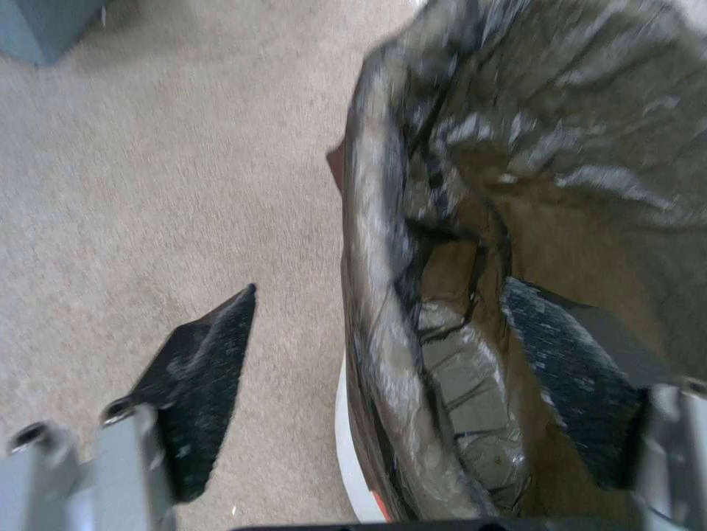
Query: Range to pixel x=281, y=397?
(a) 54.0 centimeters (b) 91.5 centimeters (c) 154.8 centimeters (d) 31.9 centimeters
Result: (d) 31.9 centimeters
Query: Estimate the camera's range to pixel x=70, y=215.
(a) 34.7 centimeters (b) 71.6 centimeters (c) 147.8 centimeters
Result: (a) 34.7 centimeters
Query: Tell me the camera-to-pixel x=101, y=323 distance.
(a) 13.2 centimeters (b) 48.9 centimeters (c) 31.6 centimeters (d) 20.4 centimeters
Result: (c) 31.6 centimeters
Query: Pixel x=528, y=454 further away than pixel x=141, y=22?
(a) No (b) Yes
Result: (a) No
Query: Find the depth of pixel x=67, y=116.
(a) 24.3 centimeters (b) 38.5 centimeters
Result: (b) 38.5 centimeters
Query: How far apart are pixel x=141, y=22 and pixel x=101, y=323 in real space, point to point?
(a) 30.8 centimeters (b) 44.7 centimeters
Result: (a) 30.8 centimeters
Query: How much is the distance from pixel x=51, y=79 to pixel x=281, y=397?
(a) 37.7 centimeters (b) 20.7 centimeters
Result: (a) 37.7 centimeters
